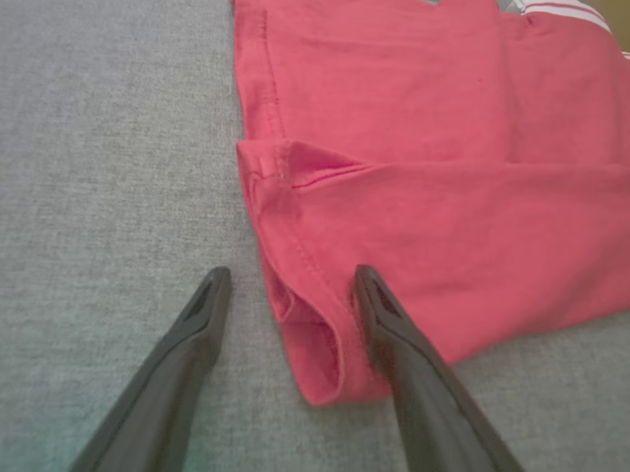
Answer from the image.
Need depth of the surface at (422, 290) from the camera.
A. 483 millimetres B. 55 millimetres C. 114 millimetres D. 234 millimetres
C. 114 millimetres
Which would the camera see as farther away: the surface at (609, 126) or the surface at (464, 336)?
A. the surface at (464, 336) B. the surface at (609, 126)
B. the surface at (609, 126)
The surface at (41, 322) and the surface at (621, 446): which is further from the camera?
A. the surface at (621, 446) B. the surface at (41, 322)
A. the surface at (621, 446)
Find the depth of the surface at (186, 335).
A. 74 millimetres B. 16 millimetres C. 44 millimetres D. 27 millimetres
A. 74 millimetres
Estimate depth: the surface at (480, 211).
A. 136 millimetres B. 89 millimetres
A. 136 millimetres
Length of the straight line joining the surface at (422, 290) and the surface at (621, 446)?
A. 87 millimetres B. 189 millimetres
A. 87 millimetres
